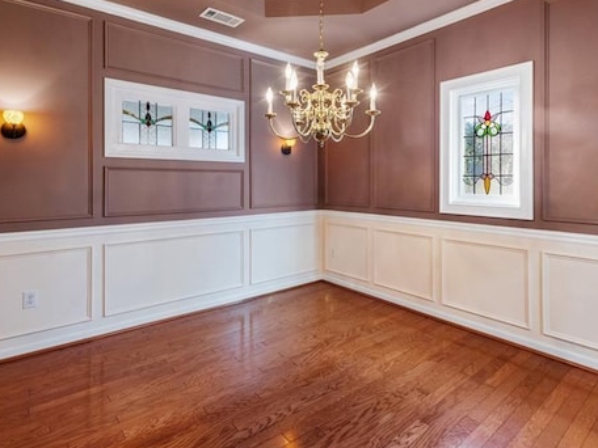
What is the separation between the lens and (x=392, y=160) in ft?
13.6

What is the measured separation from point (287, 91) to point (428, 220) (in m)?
2.28

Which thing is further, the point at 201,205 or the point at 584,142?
the point at 201,205

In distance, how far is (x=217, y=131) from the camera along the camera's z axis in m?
4.17

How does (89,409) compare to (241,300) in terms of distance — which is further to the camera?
(241,300)

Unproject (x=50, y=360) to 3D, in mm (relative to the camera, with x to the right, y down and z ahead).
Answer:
(-1950, 1069, 3128)

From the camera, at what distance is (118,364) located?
3043 mm

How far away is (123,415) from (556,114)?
12.2 feet

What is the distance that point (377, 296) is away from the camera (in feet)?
14.6

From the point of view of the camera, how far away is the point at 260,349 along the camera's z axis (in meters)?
3.24

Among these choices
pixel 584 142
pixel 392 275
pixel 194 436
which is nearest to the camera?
pixel 194 436

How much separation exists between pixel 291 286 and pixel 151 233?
1.90 metres

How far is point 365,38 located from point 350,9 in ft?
2.10

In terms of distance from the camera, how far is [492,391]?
254cm

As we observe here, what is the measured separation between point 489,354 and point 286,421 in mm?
1807

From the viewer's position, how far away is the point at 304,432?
7.18ft

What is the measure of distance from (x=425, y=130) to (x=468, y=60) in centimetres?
76

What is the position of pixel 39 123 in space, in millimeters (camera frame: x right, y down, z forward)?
(-2126, -836, 3154)

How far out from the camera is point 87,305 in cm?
348

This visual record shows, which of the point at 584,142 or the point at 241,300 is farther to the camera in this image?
the point at 241,300

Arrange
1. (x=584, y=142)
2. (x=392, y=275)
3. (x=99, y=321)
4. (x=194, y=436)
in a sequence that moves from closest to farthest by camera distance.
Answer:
(x=194, y=436), (x=584, y=142), (x=99, y=321), (x=392, y=275)

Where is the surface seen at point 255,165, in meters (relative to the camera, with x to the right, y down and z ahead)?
(-0.52, -0.71, 4.46)

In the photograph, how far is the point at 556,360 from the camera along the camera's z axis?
2913 millimetres
